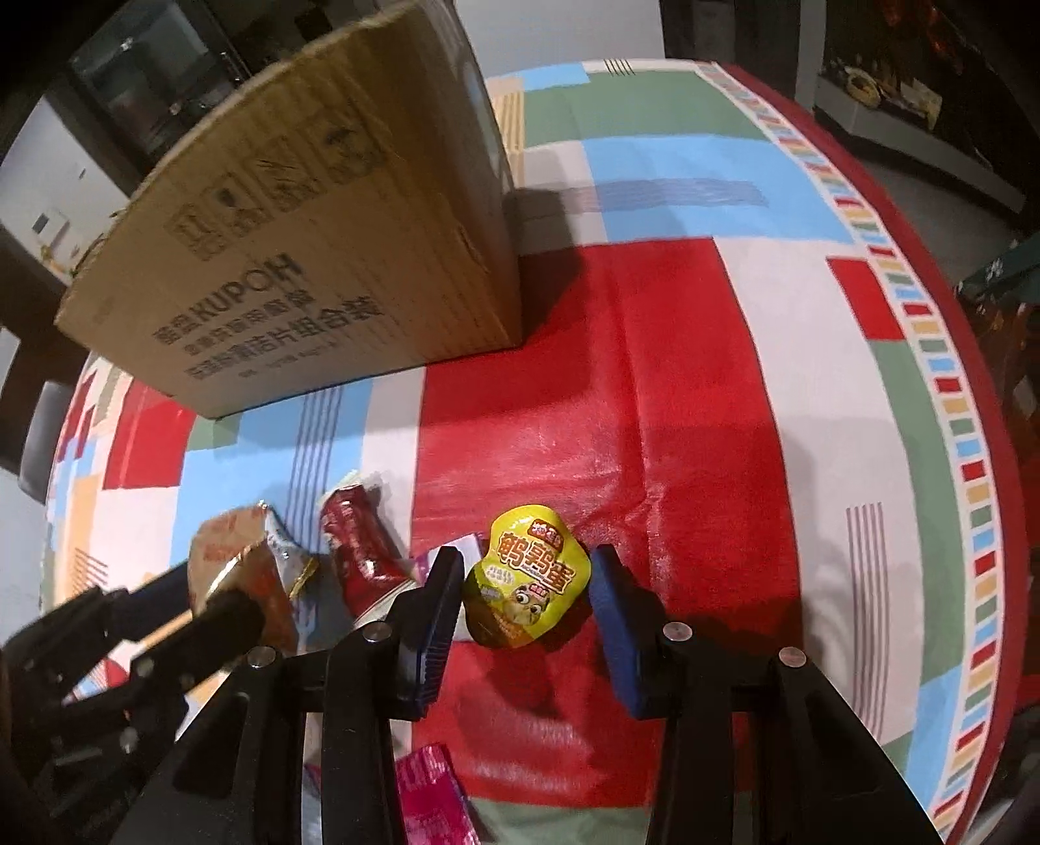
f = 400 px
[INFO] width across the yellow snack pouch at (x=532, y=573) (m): 0.03
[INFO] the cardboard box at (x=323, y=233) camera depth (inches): 4
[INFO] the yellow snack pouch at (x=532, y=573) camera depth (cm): 11
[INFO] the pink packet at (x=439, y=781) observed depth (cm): 12
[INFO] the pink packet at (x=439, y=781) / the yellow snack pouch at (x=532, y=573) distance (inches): 4
